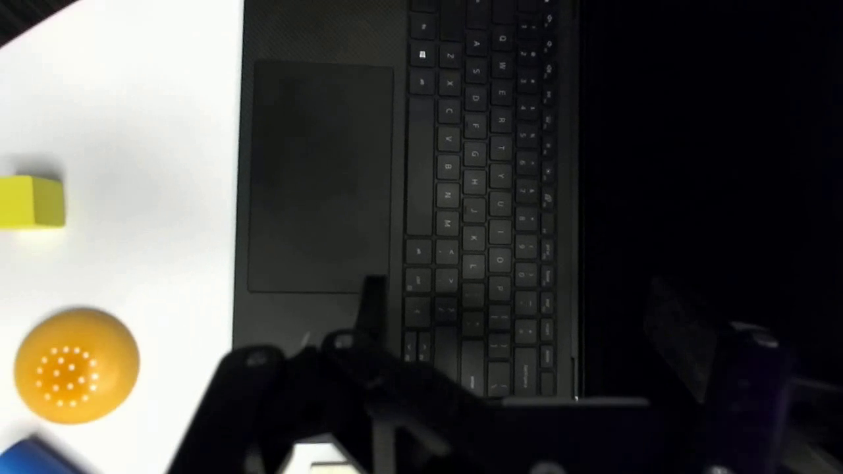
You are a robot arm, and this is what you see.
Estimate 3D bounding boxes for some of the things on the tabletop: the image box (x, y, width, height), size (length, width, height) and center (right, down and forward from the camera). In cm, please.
- orange dome object: [14, 309, 126, 115], [6.6, 6.3, 1.9], [-20.9, 7.9, 29.8] cm

